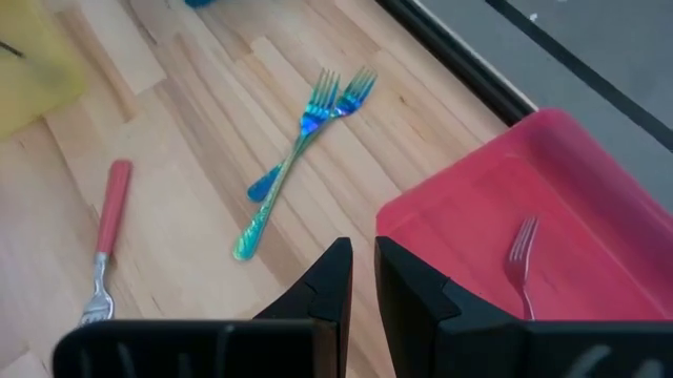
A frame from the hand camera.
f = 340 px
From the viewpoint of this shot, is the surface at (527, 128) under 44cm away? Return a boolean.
true
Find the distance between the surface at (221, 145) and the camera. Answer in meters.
Depth: 0.352m.
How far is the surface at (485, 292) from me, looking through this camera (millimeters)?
Maybe 293mm.
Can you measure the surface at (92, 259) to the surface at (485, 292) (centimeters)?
About 35.9cm, straight-line.
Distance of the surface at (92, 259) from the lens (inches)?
About 12.5in.
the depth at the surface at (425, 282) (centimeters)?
It's about 7.2cm away.
